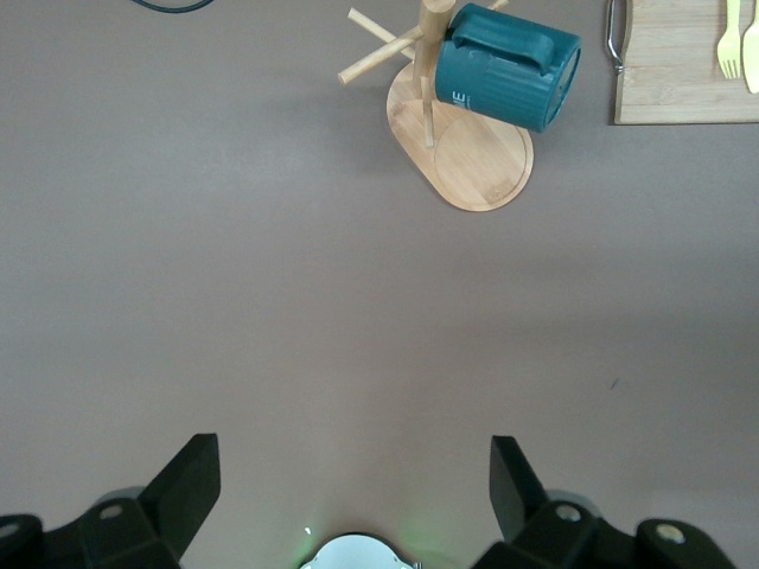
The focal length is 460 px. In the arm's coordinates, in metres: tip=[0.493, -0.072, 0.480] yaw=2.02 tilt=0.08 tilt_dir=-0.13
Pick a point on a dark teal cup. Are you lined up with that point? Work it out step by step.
Dark teal cup: pixel (506, 68)
Going straight down, the gripper lands at: (390, 281)
Error right in the image: about 0.099 m
Error up in the image: about 0.198 m
Image right, in the arm's axes = (cos(yaw), sin(yaw)) = (cos(2.02), sin(2.02)) = (-0.434, 0.901)
Image up, in the arm's axes = (-sin(yaw), cos(yaw)) = (-0.901, -0.434)
Move = error right * image right + error up * image up = 0.099 * (-0.434, 0.901) + 0.198 * (-0.901, -0.434) = (-0.221, 0.003) m
Target = tip + move = (0.493, -0.072) + (-0.221, 0.003) = (0.272, -0.069) m
Length of the move = sqrt((-0.221)^2 + 0.003^2) = 0.221 m
Lined up (within 0.02 m)? 0.221 >= 0.02, so no
